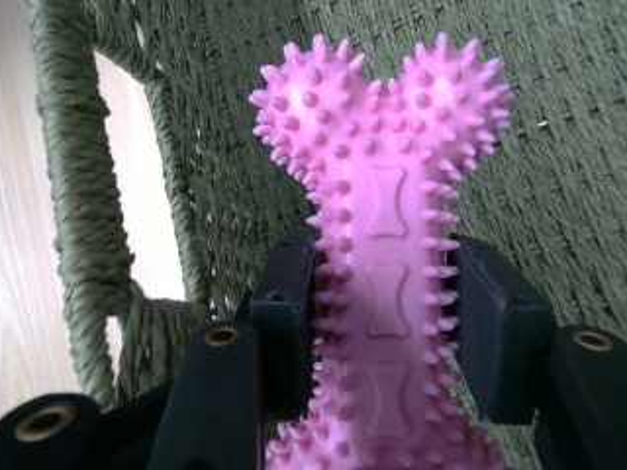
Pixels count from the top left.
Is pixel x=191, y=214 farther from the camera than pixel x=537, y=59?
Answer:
No.
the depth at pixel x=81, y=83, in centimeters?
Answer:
11.0 centimeters.
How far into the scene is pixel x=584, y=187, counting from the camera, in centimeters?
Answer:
16.8 centimeters.
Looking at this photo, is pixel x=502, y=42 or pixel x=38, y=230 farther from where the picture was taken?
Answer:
Pixel x=38, y=230.
